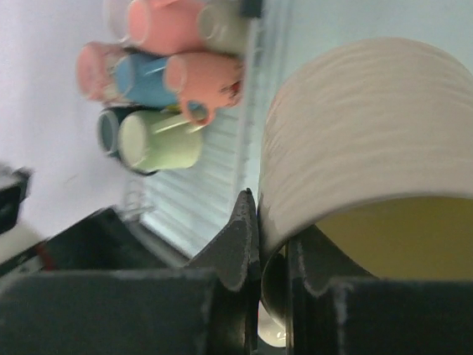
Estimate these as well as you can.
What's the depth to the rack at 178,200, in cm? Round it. 68
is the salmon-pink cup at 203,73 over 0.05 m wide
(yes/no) Yes
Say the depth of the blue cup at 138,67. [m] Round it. 0.46
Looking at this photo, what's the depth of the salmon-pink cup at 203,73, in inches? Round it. 17
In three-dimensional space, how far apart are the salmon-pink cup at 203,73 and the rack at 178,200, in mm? 330
